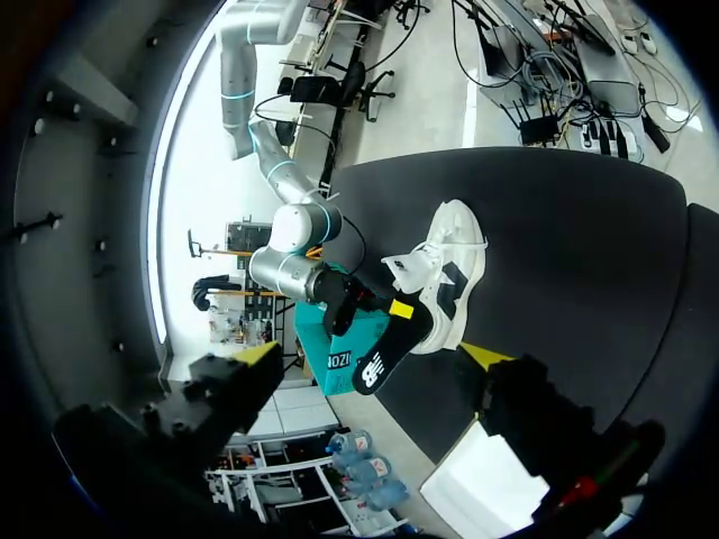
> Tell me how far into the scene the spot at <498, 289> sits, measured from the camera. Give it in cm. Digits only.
35.3
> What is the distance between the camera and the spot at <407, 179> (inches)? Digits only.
23.0
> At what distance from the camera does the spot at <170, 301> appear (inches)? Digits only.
104.3
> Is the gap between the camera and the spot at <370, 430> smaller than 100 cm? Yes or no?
No
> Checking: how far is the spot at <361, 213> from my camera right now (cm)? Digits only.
79.9
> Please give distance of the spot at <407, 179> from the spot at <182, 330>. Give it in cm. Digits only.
397.4
